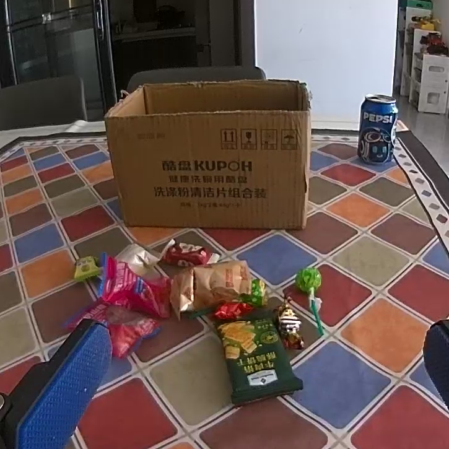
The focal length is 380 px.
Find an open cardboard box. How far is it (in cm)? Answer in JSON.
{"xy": [210, 166], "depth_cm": 41.9}
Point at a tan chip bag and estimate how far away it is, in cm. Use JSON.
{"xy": [216, 280], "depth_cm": 32.6}
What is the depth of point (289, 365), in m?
0.268
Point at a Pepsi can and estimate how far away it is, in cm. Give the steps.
Pixel: (378, 138)
Edges: (375, 164), (380, 94)
Size in pixels = sqrt((380 - 375)**2 + (164 - 94)**2) = 70 px
Physical size ~ 11.6 cm
Depth = focal length * physical size / size in pixels = 380 * 11.6 / 70 = 63.0 cm
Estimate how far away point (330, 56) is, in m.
1.501
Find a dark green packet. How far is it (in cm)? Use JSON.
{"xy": [256, 361], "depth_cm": 27.2}
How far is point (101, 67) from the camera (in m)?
1.668
